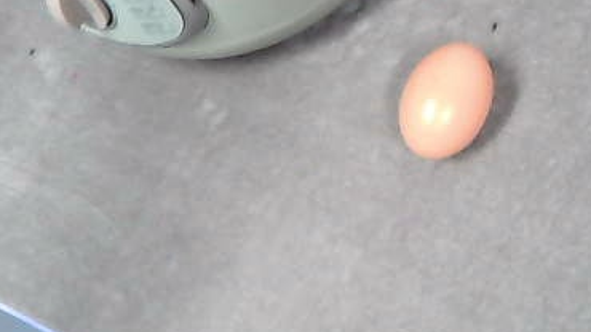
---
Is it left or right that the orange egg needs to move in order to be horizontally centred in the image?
Left.

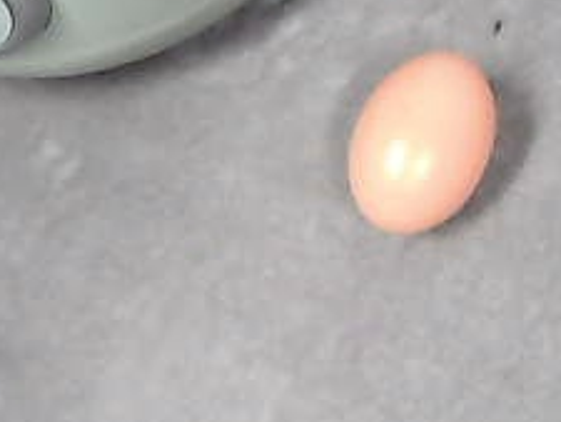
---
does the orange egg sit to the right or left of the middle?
Right.

